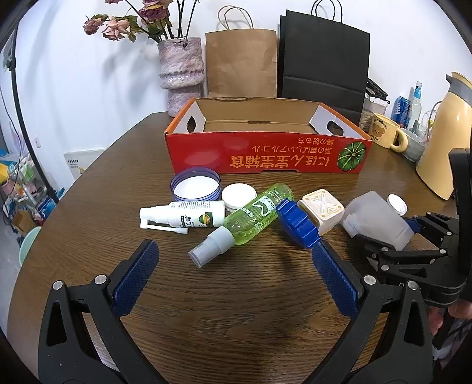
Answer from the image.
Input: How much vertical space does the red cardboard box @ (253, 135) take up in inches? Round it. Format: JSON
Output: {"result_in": 3}
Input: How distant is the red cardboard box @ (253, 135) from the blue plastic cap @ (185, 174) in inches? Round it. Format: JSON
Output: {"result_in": 4}
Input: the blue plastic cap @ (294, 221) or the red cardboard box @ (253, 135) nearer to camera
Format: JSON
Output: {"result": "blue plastic cap"}
